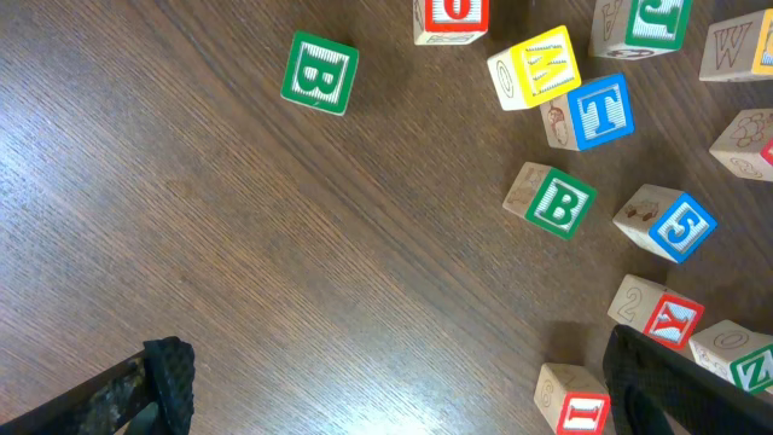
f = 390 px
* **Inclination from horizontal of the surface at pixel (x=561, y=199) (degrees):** 0
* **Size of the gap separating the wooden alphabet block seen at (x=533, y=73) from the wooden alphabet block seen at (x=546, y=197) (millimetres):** 30
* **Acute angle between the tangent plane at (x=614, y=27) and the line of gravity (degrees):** 2
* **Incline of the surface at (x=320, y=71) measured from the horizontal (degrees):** 1
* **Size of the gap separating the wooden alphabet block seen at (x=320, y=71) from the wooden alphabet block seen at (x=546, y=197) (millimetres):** 102
